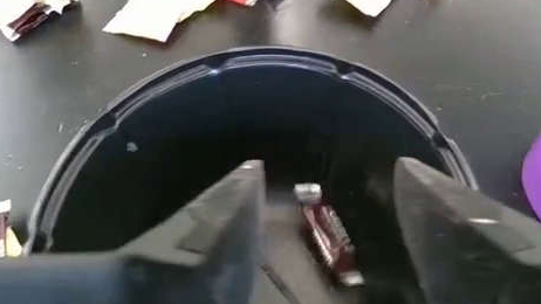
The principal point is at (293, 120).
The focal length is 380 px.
Tell me the coordinates of the dark brown candy bar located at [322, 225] in the camera's frame of reference, where the axes are x right, y down, z forward, in inches.
=> (0.9, 3.0, 10.6)
